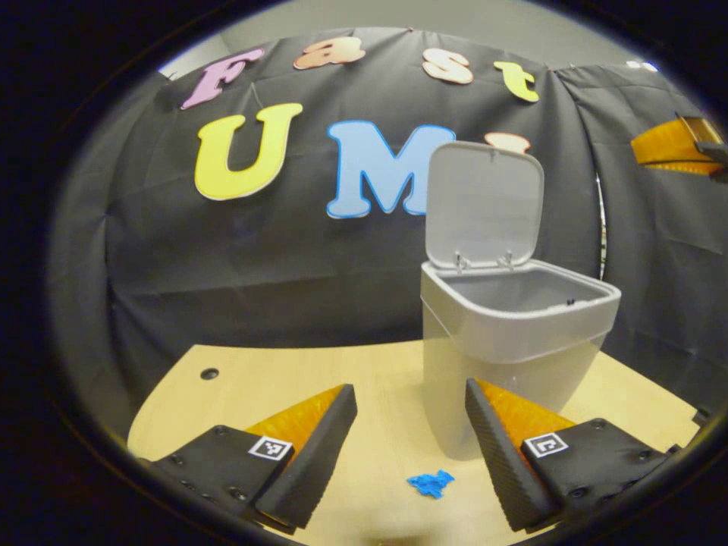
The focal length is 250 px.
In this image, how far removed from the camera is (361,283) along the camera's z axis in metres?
0.73

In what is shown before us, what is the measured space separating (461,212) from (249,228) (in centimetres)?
59.7

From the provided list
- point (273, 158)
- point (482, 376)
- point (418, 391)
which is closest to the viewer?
point (482, 376)

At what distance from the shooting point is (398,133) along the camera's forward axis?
2.085ft

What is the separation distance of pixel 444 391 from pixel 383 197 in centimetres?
59.5

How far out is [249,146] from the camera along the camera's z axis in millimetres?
606

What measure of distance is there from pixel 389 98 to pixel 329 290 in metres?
0.73

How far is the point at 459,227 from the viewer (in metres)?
0.35

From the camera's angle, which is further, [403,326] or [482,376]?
[403,326]

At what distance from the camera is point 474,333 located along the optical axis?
184 millimetres

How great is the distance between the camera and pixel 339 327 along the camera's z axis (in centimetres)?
76.1

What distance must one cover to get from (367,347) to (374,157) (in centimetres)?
63.4

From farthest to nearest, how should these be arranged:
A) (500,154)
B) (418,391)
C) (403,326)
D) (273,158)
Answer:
(403,326) > (273,158) > (418,391) > (500,154)

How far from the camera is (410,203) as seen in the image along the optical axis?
2.263 feet

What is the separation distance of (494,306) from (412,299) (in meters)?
0.39

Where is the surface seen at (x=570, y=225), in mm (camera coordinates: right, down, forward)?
(812, -228, 694)

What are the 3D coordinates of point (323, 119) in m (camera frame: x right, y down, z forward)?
(-0.152, -0.537, 0.610)

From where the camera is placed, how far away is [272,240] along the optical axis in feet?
2.24

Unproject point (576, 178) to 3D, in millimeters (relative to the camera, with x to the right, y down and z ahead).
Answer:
(855, -468, 643)

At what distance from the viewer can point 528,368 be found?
173 millimetres

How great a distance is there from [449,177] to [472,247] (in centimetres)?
13.5

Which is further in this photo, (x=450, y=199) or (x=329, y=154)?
(x=329, y=154)
